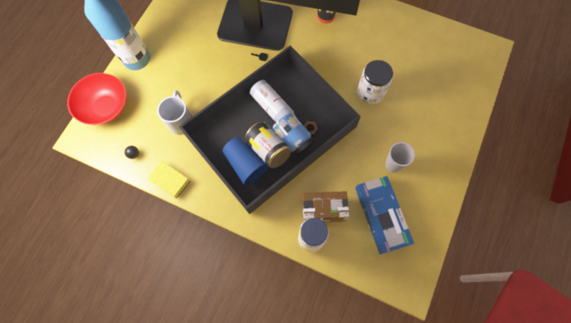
- sensor-to-can seen at 267,145 distance: 100cm.
- estimated 3D distance, the box seen at 326,206 to the can seen at 267,145: 22cm.
- the monitor seen at 275,14 camera distance: 126cm.
